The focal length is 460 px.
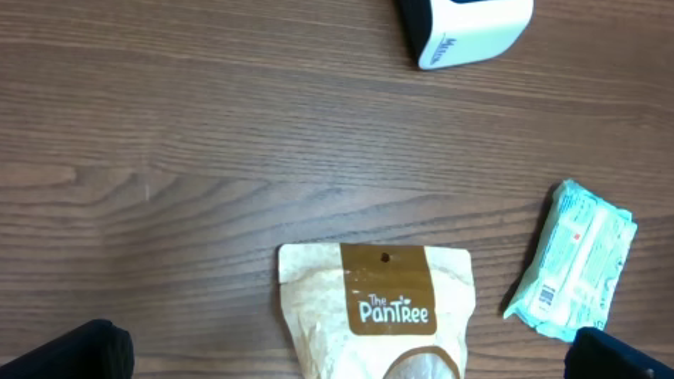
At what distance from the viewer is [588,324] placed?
354 millimetres

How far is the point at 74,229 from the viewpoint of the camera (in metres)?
0.310

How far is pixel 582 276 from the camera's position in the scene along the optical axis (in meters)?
0.359

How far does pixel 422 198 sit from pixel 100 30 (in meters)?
0.272

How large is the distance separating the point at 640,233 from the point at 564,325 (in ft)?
0.433

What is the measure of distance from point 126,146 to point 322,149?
0.141m

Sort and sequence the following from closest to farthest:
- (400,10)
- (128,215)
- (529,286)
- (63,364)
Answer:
1. (63,364)
2. (128,215)
3. (529,286)
4. (400,10)

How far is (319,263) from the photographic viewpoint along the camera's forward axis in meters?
0.322

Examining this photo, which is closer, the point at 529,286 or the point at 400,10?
the point at 529,286

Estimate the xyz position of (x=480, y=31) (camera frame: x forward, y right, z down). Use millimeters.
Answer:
(341, 107, -118)

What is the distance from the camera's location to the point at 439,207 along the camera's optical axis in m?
0.370

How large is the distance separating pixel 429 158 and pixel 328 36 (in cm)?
12.9

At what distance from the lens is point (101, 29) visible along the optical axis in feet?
1.103

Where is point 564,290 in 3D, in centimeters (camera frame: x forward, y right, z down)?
(35.5, 17.7, 7.8)

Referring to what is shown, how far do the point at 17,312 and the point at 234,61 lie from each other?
224 mm

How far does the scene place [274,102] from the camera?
0.355 metres

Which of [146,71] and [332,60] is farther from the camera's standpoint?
[332,60]

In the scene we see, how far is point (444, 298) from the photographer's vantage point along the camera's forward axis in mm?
337

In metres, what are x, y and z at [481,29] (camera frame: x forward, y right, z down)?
(0.339, 0.108, -0.119)

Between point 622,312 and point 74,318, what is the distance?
42.7 cm

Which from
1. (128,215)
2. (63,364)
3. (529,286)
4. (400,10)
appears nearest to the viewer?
(63,364)

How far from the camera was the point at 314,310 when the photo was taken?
0.991 feet
